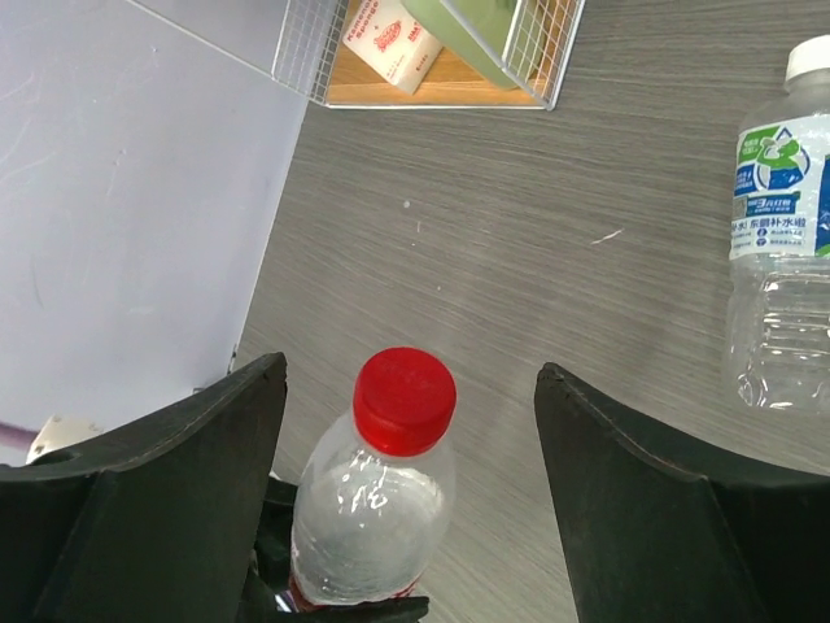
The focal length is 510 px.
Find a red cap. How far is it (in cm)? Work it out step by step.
Location: (405, 382)
Edges: (405, 347), (405, 456)
Span in the image = 456 − 347 = 109 px
Actual span ≈ 3.4 cm
Distance from the camera = focal length × actual span / span in the image = 510 × 3.4 / 109 = 15.9 cm
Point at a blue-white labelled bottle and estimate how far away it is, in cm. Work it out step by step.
Location: (778, 260)
Edges: (778, 104), (778, 409)
Span in the image = 409 − 104 = 305 px
Actual span ≈ 15.6 cm
Distance from the camera = focal length × actual span / span in the image = 510 × 15.6 / 305 = 26.1 cm
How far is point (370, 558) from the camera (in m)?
0.199
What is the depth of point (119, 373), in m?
0.662
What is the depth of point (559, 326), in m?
0.395
